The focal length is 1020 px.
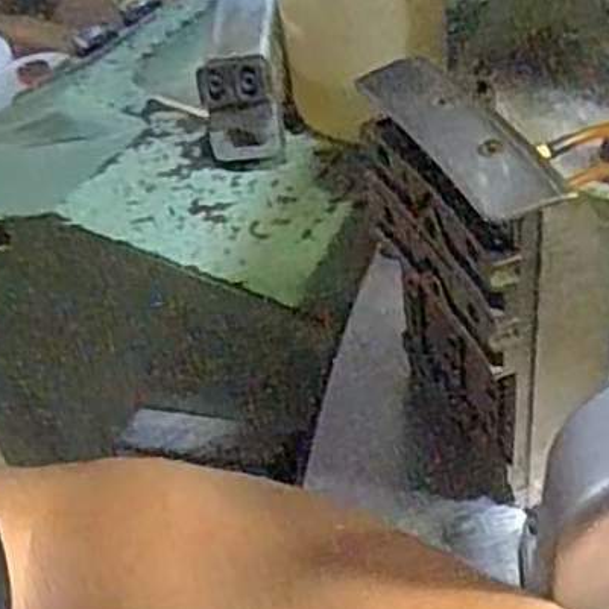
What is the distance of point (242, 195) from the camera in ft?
1.71

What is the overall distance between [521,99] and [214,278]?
166 mm

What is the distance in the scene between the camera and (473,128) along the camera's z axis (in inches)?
19.41

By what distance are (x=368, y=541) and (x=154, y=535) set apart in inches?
2.37

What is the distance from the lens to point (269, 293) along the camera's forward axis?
1.555ft

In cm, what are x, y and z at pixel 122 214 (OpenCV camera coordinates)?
(-8.9, -4.4, 51.7)

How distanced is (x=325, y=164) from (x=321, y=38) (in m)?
0.06

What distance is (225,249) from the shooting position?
0.49 m

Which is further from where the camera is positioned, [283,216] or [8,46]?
[8,46]

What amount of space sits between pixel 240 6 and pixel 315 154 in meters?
0.09

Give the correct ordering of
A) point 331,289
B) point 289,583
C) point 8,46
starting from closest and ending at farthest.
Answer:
point 289,583
point 331,289
point 8,46

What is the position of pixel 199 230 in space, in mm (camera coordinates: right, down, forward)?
(-50, -36, 506)

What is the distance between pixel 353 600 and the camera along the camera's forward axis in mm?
256

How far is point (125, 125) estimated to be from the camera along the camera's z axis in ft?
1.90

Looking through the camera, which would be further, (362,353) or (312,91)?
(312,91)

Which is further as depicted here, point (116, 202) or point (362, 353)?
point (116, 202)

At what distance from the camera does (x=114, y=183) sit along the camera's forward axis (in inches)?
20.94

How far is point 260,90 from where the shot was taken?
0.51 metres

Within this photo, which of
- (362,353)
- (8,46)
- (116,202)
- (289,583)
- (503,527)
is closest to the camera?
(289,583)

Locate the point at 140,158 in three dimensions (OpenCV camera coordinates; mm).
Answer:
(-85, -76, 551)

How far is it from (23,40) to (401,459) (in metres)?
2.23

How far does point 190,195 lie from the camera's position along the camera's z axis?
0.52 m

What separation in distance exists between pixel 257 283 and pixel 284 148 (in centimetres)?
9.2
